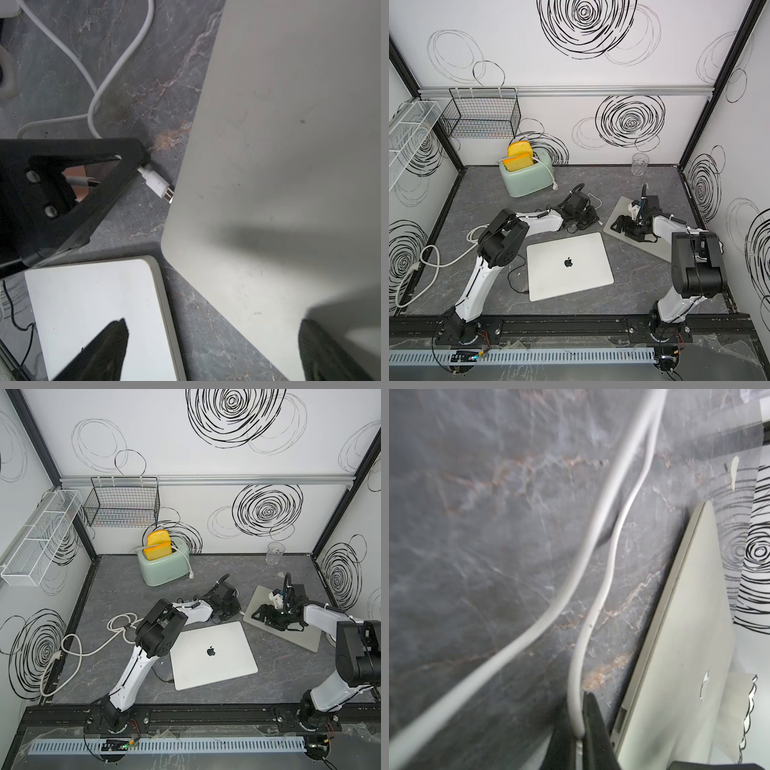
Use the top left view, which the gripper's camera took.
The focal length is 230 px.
How far are you from the plug @ (158, 183)? Measure from the fingertips. 3.8 inches
